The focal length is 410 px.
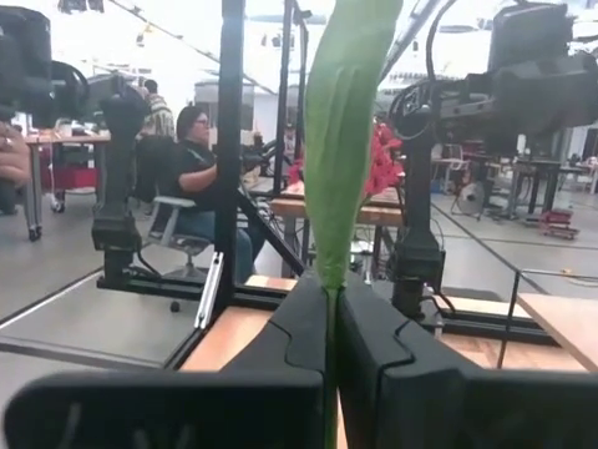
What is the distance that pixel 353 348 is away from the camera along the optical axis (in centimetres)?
7.4

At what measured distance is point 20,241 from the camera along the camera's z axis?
3.472 metres

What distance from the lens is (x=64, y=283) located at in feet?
8.729

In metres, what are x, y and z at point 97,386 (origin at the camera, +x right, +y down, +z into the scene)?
(-0.017, 0.014, 0.034)

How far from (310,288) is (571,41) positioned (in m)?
0.419

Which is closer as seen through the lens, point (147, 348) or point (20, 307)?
point (147, 348)

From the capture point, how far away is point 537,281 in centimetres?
341.1

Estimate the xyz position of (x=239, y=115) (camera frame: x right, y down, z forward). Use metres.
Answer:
(-0.108, -0.198, 0.728)

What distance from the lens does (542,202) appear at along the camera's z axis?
4.783 m

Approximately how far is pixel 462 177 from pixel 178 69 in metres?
3.506

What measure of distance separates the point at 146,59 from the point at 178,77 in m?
0.396

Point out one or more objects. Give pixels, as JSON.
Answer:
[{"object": "stem", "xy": [346, 137]}]

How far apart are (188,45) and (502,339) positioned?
4529 millimetres

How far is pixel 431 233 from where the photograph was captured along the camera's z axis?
0.758 metres

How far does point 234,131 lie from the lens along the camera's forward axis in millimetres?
733

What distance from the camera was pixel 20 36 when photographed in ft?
1.563

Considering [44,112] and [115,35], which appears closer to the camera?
[44,112]

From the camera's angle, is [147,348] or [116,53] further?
[116,53]
